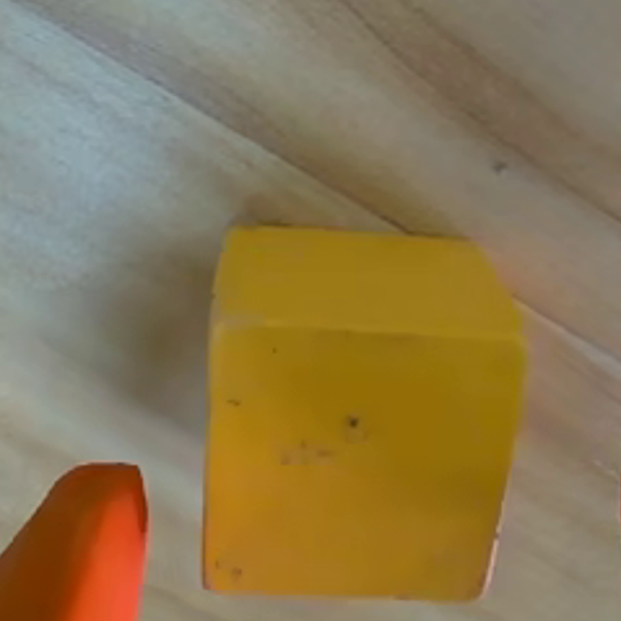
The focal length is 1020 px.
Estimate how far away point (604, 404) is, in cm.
17.2
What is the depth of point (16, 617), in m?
0.106
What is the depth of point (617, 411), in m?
0.173
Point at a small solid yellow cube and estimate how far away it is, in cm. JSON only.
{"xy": [365, 359], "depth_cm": 12.2}
